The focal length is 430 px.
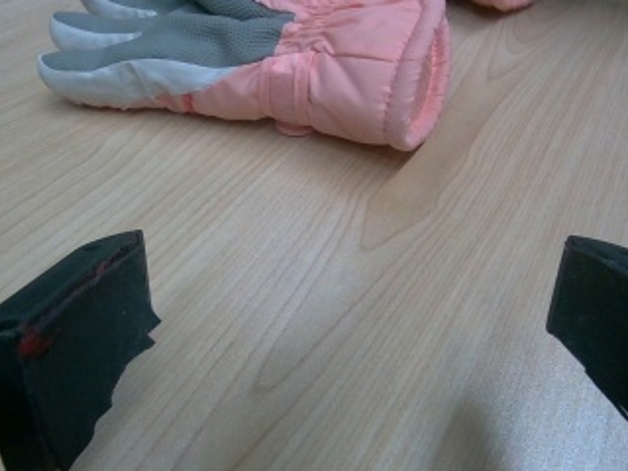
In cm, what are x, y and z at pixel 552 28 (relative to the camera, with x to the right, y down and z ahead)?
(14.0, -12.1, 24.9)

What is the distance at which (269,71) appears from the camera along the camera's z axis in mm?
171

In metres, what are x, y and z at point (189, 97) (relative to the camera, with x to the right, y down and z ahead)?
(-0.056, -0.062, 0.189)

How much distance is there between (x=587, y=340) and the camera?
0.265ft

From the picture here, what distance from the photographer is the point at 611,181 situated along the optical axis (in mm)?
165

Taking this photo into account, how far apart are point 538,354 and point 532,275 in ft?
0.092

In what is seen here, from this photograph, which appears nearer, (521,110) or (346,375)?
(346,375)

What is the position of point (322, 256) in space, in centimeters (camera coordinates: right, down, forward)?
(0.3, 0.7, 14.7)

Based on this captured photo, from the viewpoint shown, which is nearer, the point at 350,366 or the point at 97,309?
the point at 97,309

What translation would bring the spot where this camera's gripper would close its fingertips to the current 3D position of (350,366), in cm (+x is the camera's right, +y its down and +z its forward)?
(0.2, 2.9, 0.7)

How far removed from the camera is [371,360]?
12.2 cm

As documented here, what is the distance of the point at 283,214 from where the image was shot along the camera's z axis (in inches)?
6.31

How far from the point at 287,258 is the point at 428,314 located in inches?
1.97

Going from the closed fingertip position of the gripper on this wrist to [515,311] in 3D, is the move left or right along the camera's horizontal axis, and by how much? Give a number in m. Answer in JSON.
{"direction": "right", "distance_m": 0.053}

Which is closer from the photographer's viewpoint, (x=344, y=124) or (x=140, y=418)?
(x=140, y=418)

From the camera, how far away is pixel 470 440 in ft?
0.352

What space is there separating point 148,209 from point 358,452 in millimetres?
115

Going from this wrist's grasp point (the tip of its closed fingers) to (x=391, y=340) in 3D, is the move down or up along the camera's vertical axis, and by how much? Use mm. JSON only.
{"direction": "down", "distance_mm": 23}

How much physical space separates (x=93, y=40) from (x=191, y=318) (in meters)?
0.160

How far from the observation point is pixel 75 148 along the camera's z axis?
192mm

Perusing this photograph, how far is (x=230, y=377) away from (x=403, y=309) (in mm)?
56

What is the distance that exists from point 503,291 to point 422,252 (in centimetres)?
2.8

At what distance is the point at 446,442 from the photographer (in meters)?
0.107

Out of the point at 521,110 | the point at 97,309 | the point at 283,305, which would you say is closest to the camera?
the point at 97,309

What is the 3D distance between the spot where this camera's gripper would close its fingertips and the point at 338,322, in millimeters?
25

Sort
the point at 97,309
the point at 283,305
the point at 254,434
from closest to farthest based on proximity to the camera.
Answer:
the point at 97,309 < the point at 254,434 < the point at 283,305

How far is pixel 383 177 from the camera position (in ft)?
0.563
